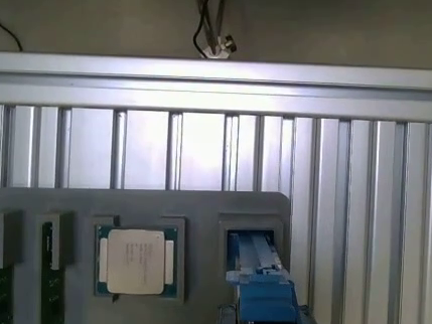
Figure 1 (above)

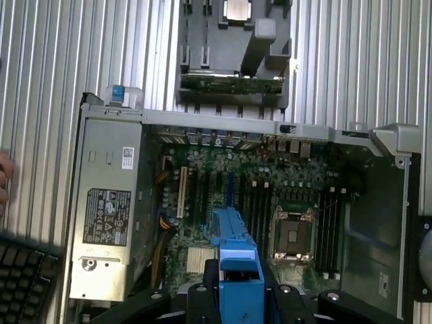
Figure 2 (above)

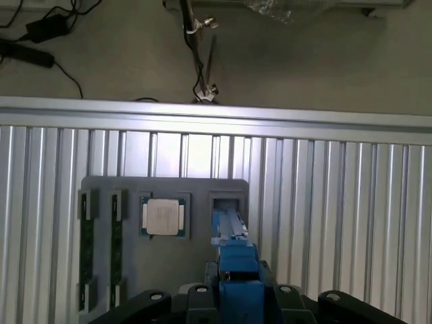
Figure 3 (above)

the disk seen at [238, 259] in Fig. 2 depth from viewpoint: 127 millimetres.
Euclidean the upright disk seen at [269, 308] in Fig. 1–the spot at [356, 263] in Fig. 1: 169 millimetres.
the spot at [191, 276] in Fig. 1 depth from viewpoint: 269 millimetres.
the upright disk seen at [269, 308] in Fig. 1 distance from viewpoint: 126 millimetres.
